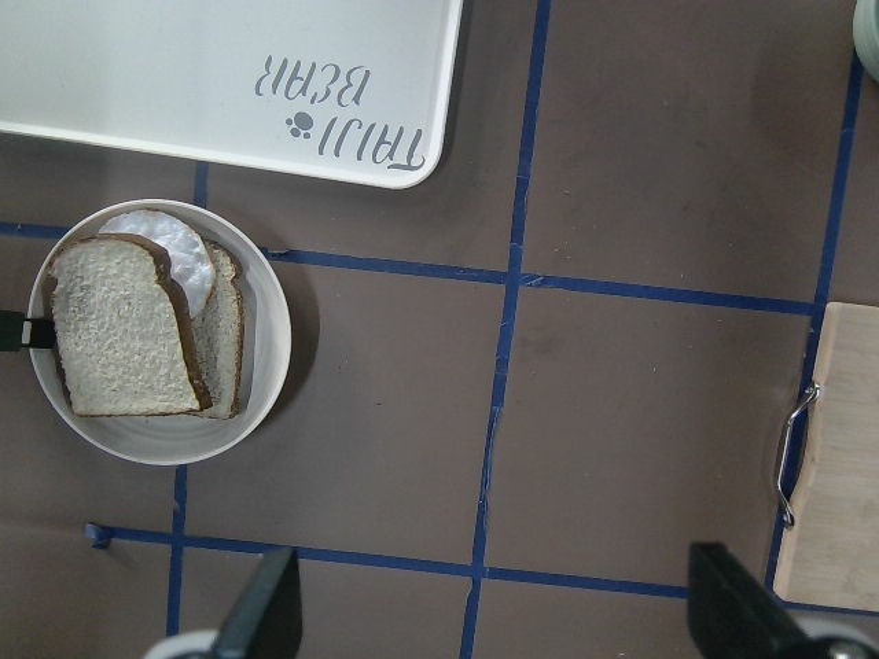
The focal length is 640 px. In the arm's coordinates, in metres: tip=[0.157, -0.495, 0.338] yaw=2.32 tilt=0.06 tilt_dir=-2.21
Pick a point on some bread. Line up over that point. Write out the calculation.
Bread: pixel (120, 312)
Where the gripper would land: (464, 382)
Gap right in the picture ≈ -0.247 m
Gap up in the picture ≈ 0.060 m
Picture right, in the arm's axes = (cos(yaw), sin(yaw)) = (cos(2.32), sin(2.32)) = (-0.681, 0.732)
Picture up, in the arm's axes = (-sin(yaw), cos(yaw)) = (-0.732, -0.681)
Move = gap right · picture right + gap up · picture up = -0.247 · (-0.681, 0.732) + 0.060 · (-0.732, -0.681) = (0.124, -0.222) m
New position = tip + move = (0.157, -0.495) + (0.124, -0.222) = (0.281, -0.717) m
Length of the move = √(0.124² + (-0.222)²) = 0.254 m
Lined up before the move (within 0.02 m)? 0.254 ≥ 0.02, so no
